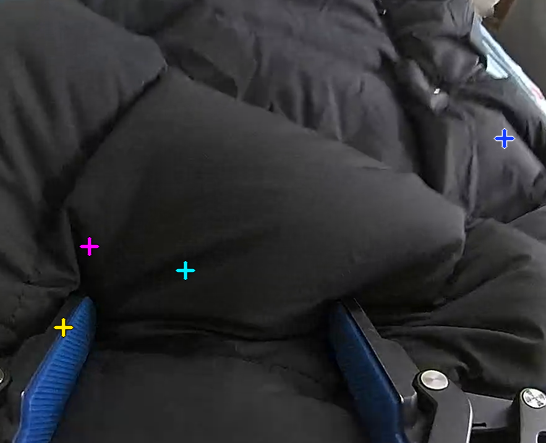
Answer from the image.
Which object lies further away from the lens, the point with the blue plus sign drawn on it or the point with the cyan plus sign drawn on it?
point with the blue plus sign drawn on it
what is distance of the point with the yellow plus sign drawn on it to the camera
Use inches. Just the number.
3
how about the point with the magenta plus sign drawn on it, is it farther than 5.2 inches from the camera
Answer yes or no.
No.
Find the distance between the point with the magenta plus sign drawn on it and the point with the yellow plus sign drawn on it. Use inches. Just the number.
1
